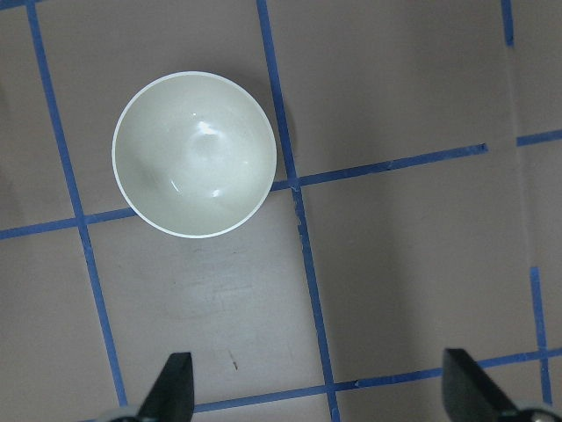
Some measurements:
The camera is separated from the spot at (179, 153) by 17.4 inches.
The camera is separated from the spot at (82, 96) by 17.2 inches.
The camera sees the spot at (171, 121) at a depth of 16.3 inches.
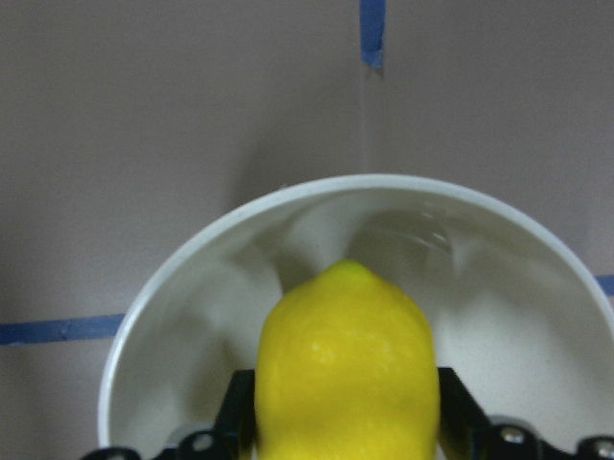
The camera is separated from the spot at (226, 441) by 4.4 inches.
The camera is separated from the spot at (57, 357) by 7.8 inches.
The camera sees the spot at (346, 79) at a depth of 6.8 inches.
